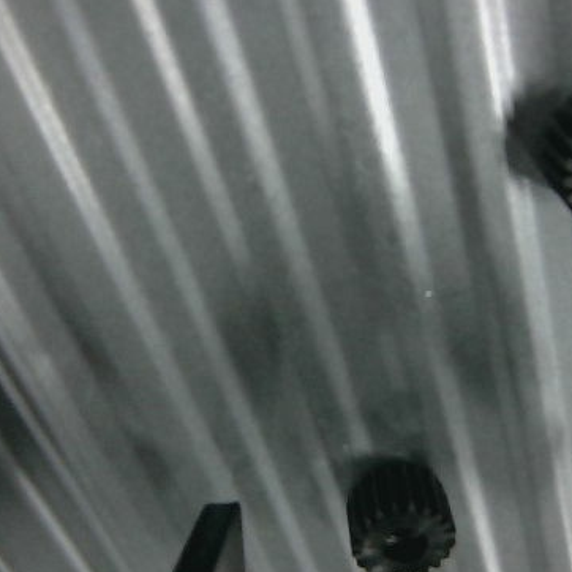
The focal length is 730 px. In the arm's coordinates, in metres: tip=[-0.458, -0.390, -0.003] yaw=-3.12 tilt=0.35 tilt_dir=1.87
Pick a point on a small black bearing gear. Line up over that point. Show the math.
Small black bearing gear: pixel (402, 523)
Going straight down, the gripper lands at: (427, 532)
Offset right in the image ≈ -0.008 m
Offset up in the image ≈ 0.013 m
Image right, in the arm's axes = (cos(yaw), sin(yaw)) = (cos(-3.12), sin(-3.12)) = (-1.000, -0.022)
Image up, in the arm's axes = (-sin(yaw), cos(yaw)) = (0.022, -1.000)
Move = offset right · image right + offset up · image up = -0.008 · (-1.000, -0.022) + 0.013 · (0.022, -1.000) = (0.008, -0.013) m
New position = tip + move = (-0.458, -0.390) + (0.008, -0.013) = (-0.450, -0.403) m
Length of the move = √(0.008² + (-0.013)²) = 0.015 m
Lined up before the move (within 0.02 m)? 0.015 < 0.02, so yes
